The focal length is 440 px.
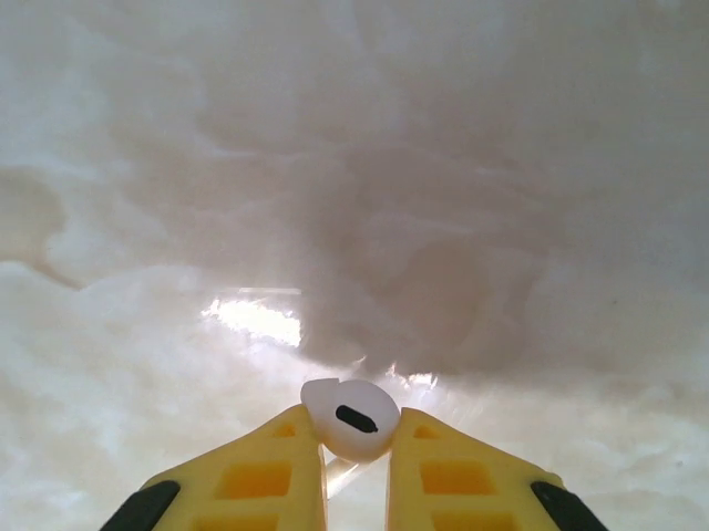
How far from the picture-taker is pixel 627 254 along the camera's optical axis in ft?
0.292

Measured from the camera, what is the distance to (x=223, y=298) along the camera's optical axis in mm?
104

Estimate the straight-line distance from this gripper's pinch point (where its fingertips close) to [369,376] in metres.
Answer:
0.017

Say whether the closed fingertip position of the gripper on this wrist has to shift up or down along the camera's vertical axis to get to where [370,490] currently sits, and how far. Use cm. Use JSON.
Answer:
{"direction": "down", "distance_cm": 2.6}

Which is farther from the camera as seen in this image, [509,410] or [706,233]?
[509,410]

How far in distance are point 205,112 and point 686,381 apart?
12.0cm

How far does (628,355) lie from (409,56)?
80mm

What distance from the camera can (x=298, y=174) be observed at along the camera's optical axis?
0.091 meters

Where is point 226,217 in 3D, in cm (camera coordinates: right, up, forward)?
(-2.8, 1.2, 9.6)

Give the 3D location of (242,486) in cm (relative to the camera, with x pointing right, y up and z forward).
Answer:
(-1.9, -3.6, 7.1)

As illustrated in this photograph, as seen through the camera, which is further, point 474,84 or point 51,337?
point 51,337

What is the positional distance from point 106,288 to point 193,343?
0.025 m

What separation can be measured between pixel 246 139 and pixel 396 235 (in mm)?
37

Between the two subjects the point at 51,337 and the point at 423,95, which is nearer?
the point at 423,95

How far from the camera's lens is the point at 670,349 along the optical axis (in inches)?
3.75

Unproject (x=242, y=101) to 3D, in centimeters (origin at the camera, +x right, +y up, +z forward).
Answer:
(-2.2, 3.4, 8.7)

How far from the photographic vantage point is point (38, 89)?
9.0 centimetres

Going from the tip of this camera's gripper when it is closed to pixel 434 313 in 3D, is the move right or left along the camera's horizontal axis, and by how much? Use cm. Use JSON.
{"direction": "right", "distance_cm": 1.7}

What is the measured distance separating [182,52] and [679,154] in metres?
0.097

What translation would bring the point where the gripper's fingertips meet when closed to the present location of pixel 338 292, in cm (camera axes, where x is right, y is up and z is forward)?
(-0.4, 3.0, 0.6)

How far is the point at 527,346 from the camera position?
99 mm

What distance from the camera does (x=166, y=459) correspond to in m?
0.126

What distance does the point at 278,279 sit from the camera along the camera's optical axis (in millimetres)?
100

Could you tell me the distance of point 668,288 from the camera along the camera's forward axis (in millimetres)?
90
